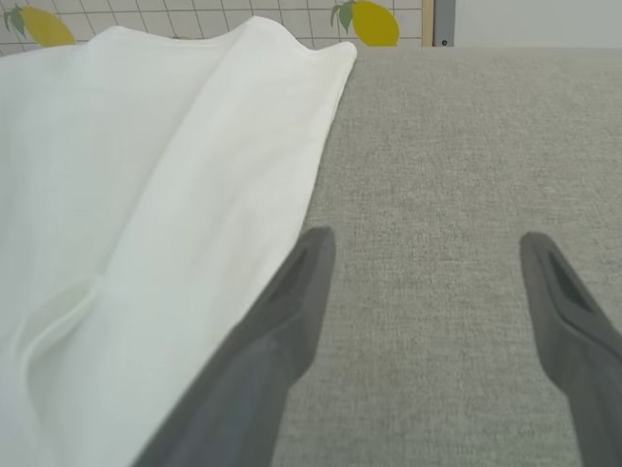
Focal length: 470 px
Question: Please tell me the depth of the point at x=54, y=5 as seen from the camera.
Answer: 88.3 cm.

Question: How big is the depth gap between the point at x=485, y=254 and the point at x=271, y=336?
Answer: 8.5 cm.

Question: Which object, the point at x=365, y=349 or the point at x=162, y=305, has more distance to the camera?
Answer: The point at x=162, y=305.

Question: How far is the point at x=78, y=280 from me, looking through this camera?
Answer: 18.3 cm.

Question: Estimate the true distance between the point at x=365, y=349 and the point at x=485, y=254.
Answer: 5.6 cm.

